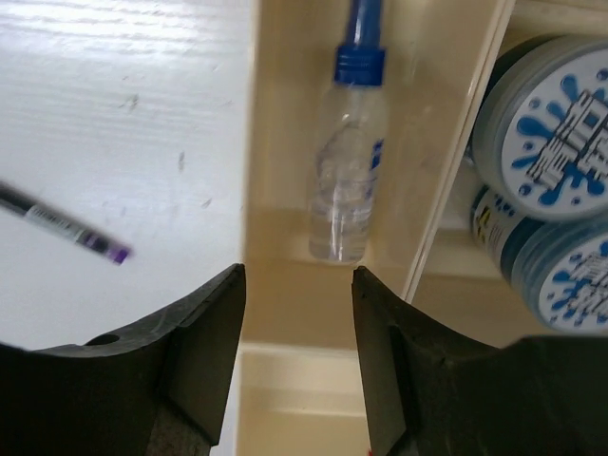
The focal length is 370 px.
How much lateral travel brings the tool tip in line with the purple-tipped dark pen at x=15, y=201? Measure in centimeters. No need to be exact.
Left by 16 cm

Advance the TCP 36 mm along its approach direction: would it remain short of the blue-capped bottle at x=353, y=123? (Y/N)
Y

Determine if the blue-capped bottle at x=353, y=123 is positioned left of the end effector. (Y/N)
N

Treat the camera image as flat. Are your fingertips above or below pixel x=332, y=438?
Above

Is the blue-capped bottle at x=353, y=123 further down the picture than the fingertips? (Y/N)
N

